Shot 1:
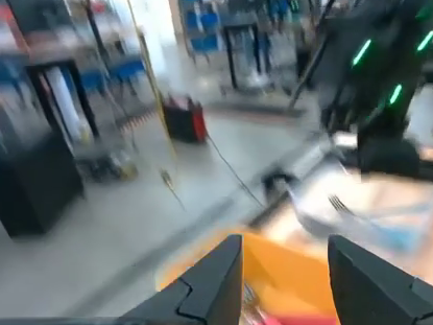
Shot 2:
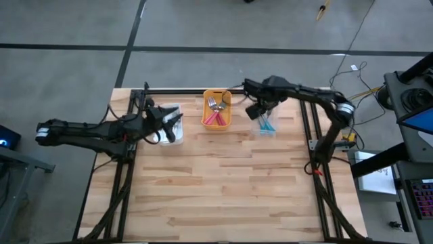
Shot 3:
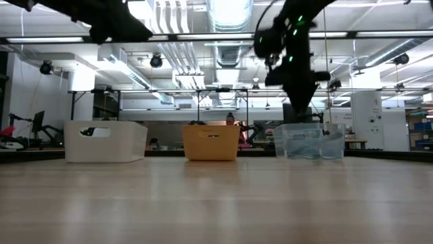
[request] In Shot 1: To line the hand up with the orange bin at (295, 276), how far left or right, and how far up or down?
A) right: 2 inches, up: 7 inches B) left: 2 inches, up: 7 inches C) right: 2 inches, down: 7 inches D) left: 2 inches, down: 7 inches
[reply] C) right: 2 inches, down: 7 inches
